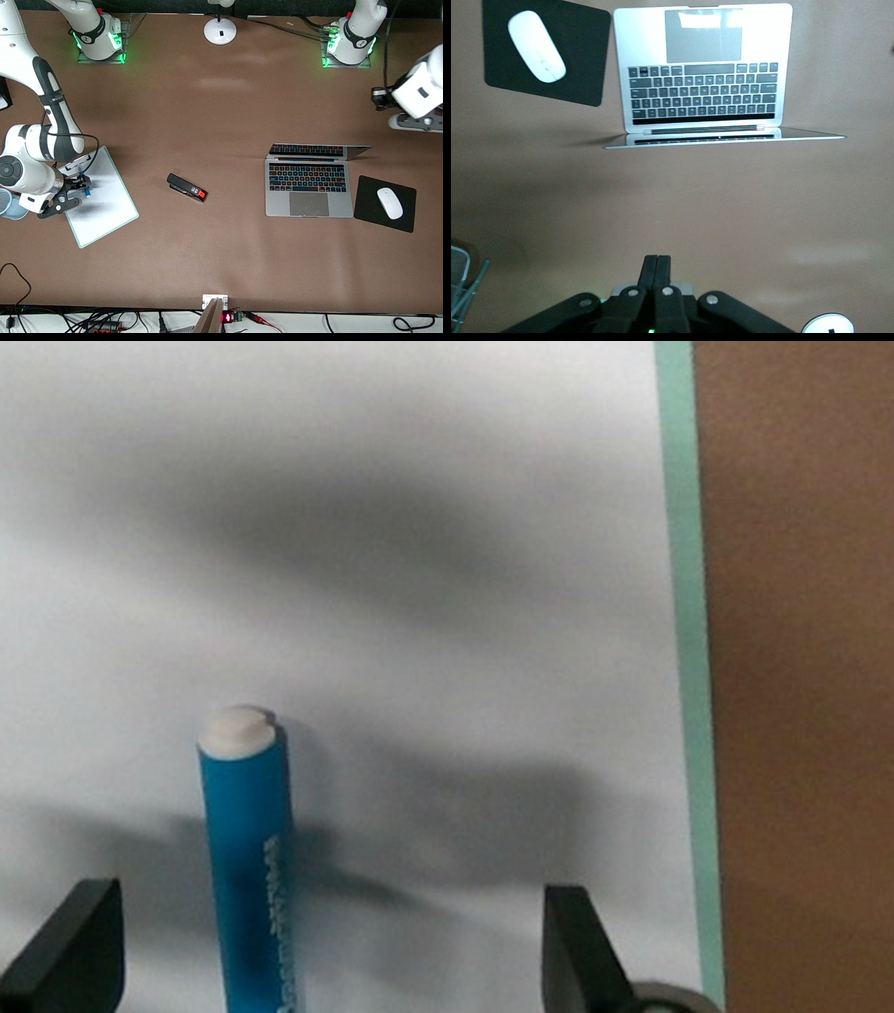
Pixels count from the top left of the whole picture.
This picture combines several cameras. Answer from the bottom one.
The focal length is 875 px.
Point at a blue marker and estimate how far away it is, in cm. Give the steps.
Location: (255, 937)
Opposite edges: (217, 927), (290, 920)
Size in pixels = sqrt((290 - 217)^2 + (927 - 920)^2) = 73 px
Physical size ≈ 1.5 cm
Depth = focal length * physical size / size in pixels = 875 * 1.5 / 73 = 18.0 cm
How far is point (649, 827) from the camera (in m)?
0.187
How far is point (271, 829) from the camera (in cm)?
17.4
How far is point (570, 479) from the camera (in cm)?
16.9
